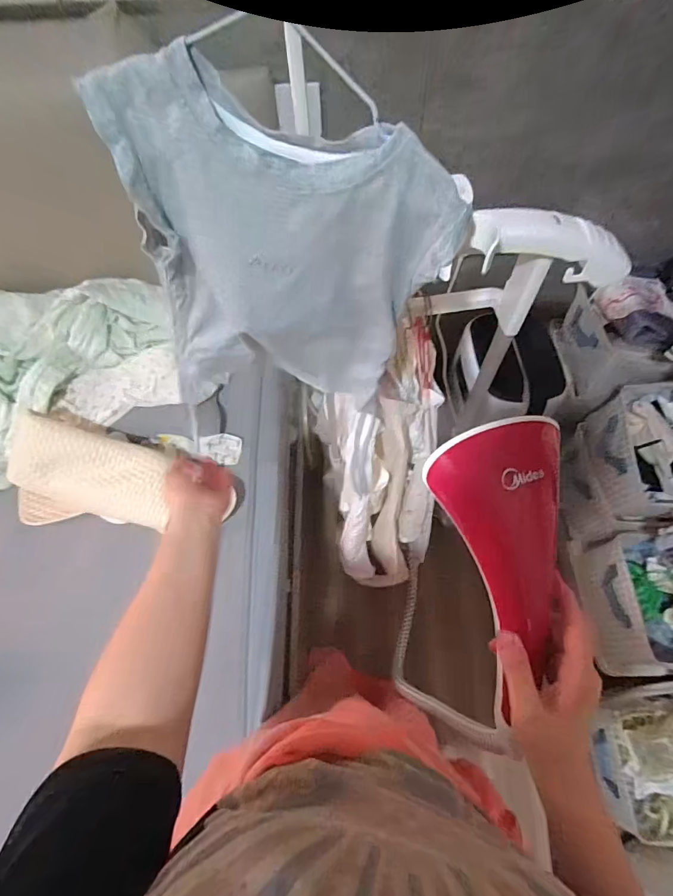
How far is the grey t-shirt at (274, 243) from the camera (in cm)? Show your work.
Edge pixels: (134, 214), (472, 214)
Actual size ≈ 36.3 cm
Size in pixels = 472 - 134 = 338 px
Focal length ≈ 450 px
Distance from the camera = focal length · actual size / size in pixels = 450 · 36.3 / 338 = 48.3 cm
